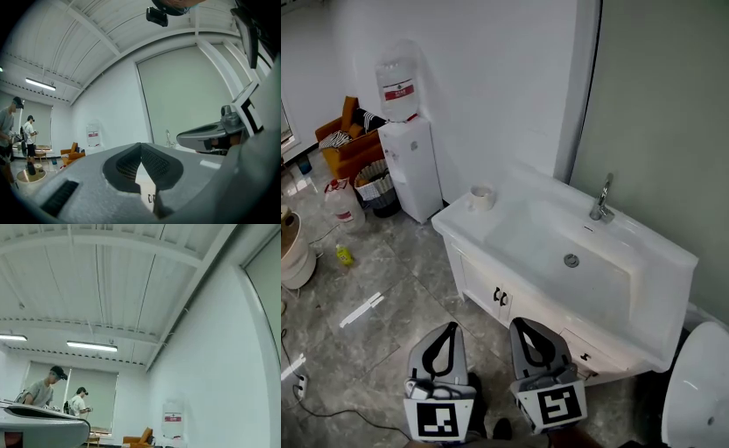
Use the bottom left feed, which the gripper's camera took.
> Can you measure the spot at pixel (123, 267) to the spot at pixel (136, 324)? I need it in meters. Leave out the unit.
1.26
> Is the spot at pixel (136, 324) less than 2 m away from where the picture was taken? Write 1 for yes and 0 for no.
0
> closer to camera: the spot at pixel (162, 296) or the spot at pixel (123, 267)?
spot at pixel (123, 267)
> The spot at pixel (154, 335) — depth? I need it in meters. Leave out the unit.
3.20
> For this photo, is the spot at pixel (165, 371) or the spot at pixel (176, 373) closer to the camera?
spot at pixel (176, 373)
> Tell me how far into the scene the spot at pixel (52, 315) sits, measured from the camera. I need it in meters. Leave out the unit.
2.98
